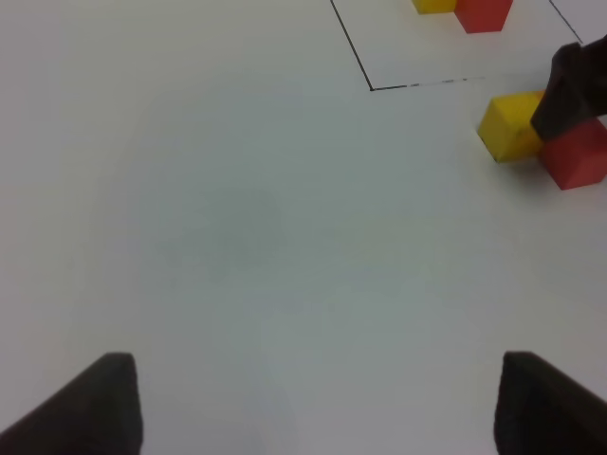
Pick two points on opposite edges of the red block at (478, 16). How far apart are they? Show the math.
Real size ≈ 4.8 cm
Edge pixels: (457, 16), (506, 16)
Size in pixels = 506 − 457 = 49 px
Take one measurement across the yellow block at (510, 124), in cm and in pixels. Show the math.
Real size ≈ 5.3 cm
Edge pixels: (510, 95), (510, 160)
Size in pixels = 160 − 95 = 65 px
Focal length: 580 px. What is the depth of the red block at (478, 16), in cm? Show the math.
Depth = focal length × real size ÷ size in pixels = 580 × 4.8 ÷ 49 = 56.8 cm
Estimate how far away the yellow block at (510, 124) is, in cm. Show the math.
Depth = focal length × real size ÷ size in pixels = 580 × 5.3 ÷ 65 = 47.3 cm
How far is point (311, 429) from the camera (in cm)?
34.9
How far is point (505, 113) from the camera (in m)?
0.470
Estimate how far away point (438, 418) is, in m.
0.356
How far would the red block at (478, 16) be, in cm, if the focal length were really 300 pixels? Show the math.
Depth = focal length × real size ÷ size in pixels = 300 × 4.8 ÷ 49 = 29.4 cm
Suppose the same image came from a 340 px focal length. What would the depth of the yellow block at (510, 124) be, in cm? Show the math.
Depth = focal length × real size ÷ size in pixels = 340 × 5.3 ÷ 65 = 27.7 cm
